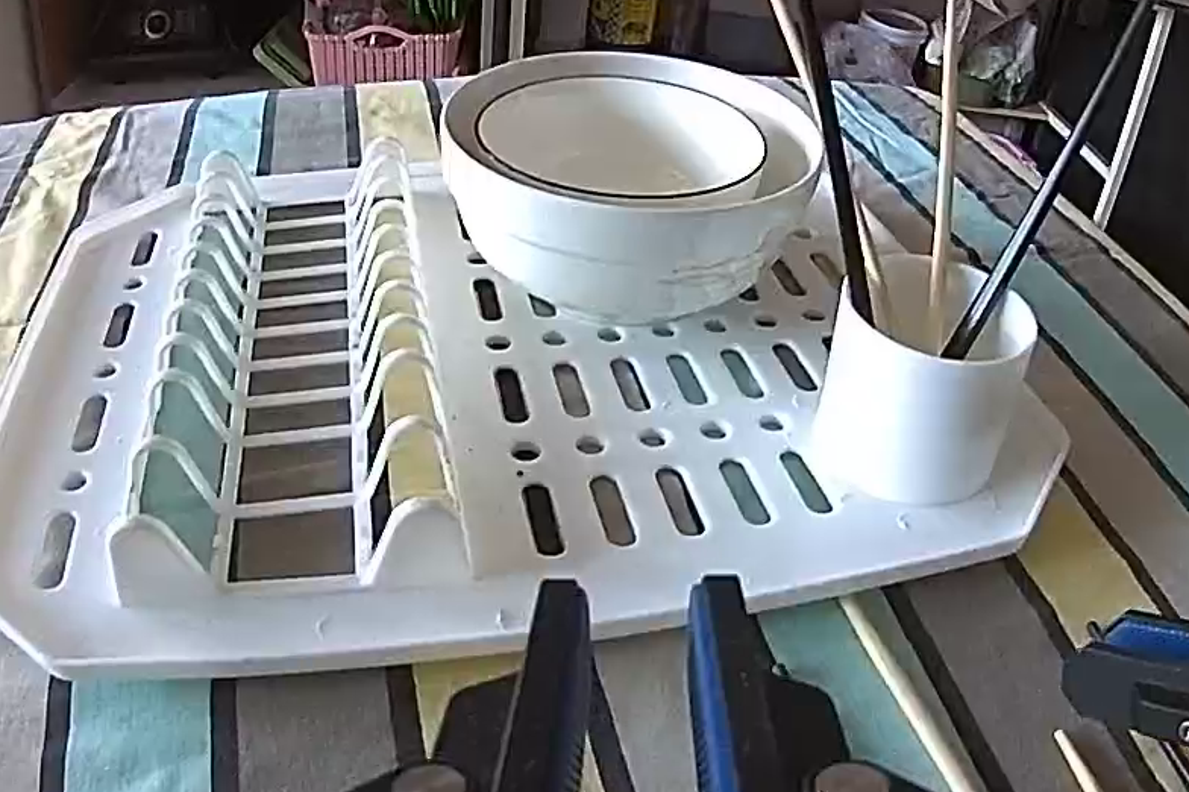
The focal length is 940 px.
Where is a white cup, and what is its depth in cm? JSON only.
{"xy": [912, 427], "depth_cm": 28.9}
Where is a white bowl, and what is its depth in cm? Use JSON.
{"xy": [599, 257], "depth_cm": 32.5}
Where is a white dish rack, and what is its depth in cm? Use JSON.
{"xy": [279, 434], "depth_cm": 30.9}
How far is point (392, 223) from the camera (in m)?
0.410
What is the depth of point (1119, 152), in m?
1.387
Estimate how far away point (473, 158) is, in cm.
33.8
